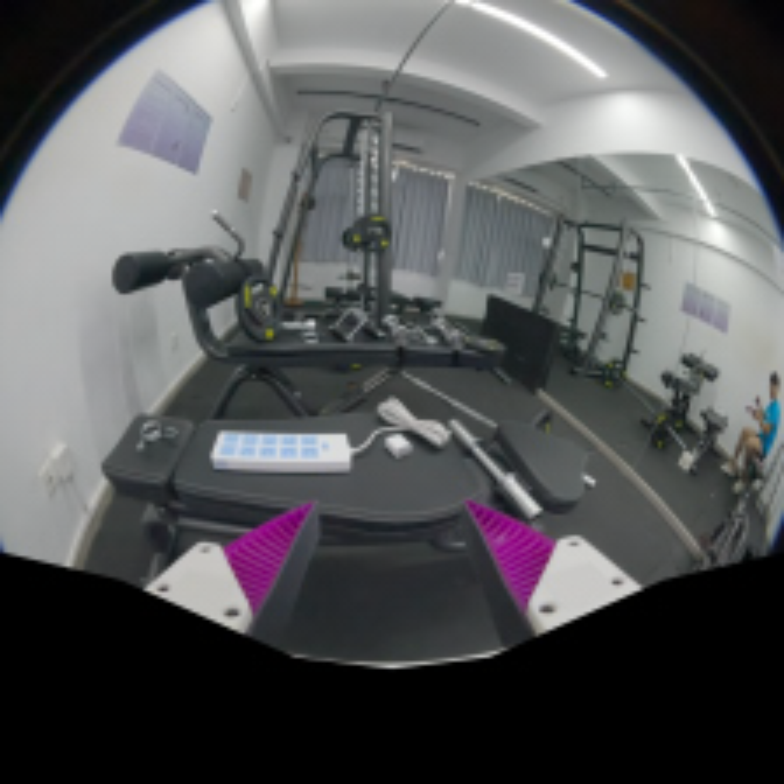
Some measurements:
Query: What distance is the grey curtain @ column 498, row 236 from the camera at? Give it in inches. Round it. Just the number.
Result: 185
